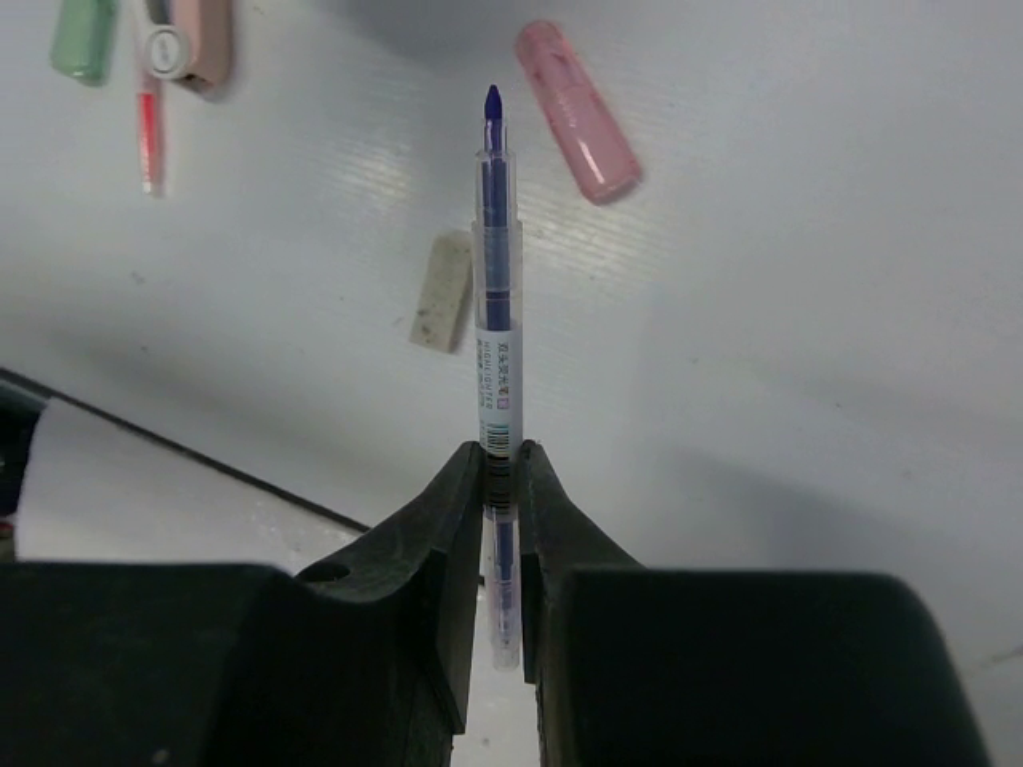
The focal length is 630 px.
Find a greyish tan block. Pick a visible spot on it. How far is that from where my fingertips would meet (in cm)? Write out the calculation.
Where the fingertips would meet: at (500, 459), depth ~ 14.9 cm
Greyish tan block: at (440, 288), depth ~ 30.0 cm
Ahead = object depth - fingertip depth = 30.0 - 14.9 = 15.1 cm
Right of the fingertips ~ -3.5 cm
Down from the fingertips ~ -6.2 cm
Total distance = sqrt(ahead**2 + right**2 + down**2) = sqrt(15.1**2 + (-3.5)**2 + (-6.2)**2) = 16.7 cm
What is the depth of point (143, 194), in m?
0.348
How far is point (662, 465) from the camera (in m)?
0.289
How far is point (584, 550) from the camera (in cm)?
8.4
